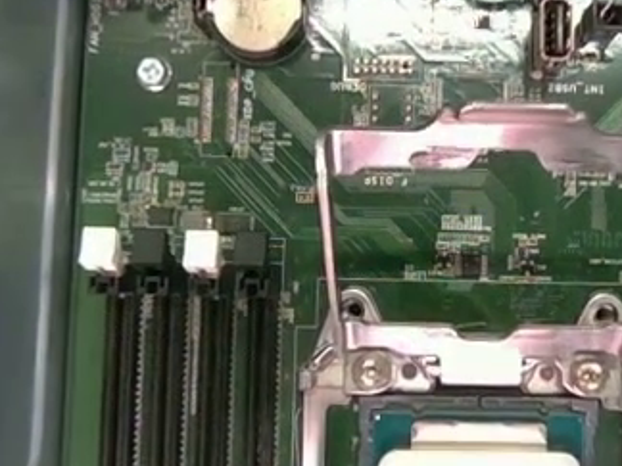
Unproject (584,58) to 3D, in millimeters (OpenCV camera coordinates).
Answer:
(62, -40, 165)

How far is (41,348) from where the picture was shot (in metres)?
0.17

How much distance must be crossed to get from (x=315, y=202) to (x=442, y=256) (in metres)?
0.03

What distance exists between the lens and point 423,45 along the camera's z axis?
17.0 centimetres

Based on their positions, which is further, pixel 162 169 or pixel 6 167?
pixel 162 169

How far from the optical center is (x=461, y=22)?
0.17 m

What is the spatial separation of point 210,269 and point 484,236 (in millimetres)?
59

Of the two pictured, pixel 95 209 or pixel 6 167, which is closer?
pixel 6 167

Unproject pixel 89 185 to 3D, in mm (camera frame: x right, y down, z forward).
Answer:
(-49, -11, 178)

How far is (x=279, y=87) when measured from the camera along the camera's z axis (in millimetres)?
174

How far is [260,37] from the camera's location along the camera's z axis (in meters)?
0.17

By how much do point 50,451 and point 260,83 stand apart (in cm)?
9.1

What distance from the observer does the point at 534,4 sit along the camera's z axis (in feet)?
0.55

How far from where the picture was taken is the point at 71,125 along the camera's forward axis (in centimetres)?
17.8

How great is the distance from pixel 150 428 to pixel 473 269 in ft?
0.26

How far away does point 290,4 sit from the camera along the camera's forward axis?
168mm

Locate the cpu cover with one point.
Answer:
(503,144)
